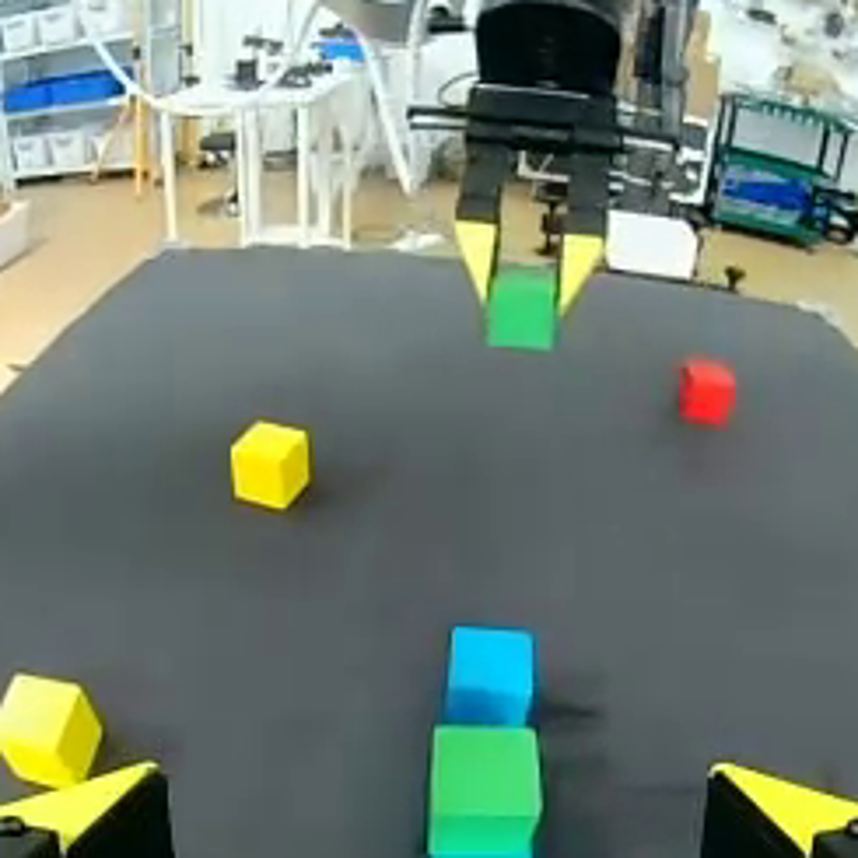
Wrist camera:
The straight-line distance between the green cube located at (x=485, y=803) and the red cube located at (x=709, y=386) is 35.1cm.
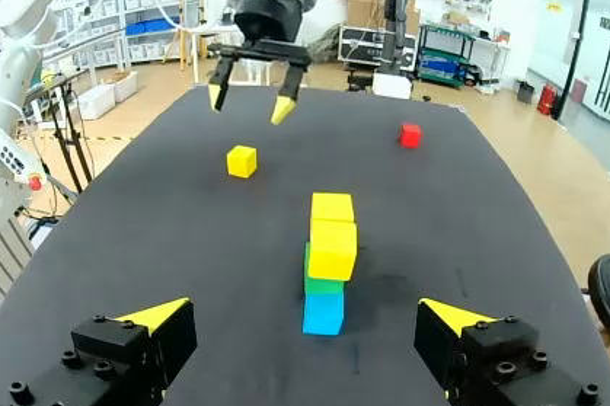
The straight-line distance between the green cube located at (x=315, y=285) and the yellow cube located at (x=331, y=261) is 4.2cm.
